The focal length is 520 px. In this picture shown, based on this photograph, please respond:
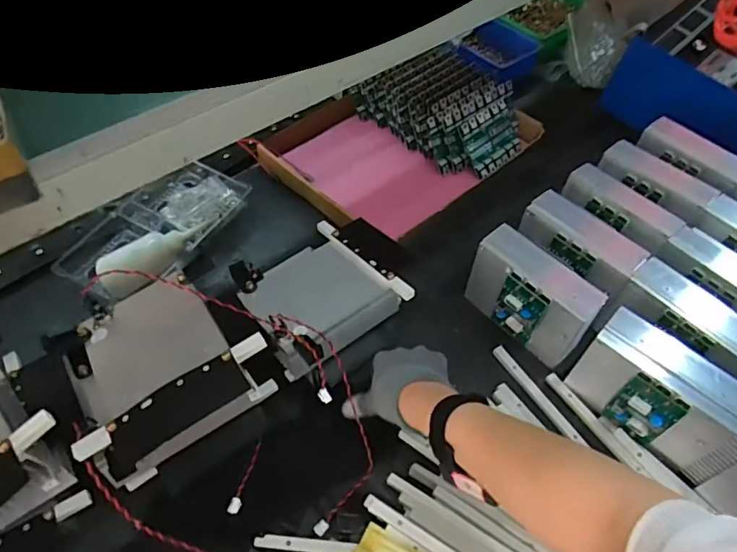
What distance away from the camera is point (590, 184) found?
0.743m

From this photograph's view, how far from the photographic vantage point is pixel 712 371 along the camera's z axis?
56.6cm

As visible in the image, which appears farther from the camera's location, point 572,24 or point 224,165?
point 572,24

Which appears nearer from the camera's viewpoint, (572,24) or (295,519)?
(295,519)

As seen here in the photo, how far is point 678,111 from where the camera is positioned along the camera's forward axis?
2.823 ft

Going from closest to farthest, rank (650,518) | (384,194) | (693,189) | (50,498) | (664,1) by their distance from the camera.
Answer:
(650,518) < (50,498) < (693,189) < (384,194) < (664,1)

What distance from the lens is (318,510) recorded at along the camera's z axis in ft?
1.887

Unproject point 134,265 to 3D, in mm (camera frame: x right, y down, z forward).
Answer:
(-309, -14, 694)

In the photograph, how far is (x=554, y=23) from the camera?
120.4cm

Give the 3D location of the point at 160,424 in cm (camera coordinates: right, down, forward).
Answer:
(-17.9, 12.8, 45.2)

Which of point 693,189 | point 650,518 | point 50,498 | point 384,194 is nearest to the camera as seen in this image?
point 650,518

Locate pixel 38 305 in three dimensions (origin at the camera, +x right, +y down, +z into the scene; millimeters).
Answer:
(-461, 41, 735)

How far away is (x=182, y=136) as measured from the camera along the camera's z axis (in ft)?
1.360

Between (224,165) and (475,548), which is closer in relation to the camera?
(475,548)

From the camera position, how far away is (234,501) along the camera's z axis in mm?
553

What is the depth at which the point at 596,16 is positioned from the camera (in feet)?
3.551

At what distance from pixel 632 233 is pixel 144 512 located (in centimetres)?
68.5

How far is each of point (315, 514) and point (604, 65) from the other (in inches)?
39.97

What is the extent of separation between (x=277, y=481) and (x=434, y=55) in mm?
782

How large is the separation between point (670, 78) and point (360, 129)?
1.723 feet

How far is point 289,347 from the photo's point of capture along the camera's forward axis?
57.8 centimetres

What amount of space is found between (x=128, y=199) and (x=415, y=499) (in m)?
0.586

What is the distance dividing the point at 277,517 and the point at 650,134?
770 millimetres
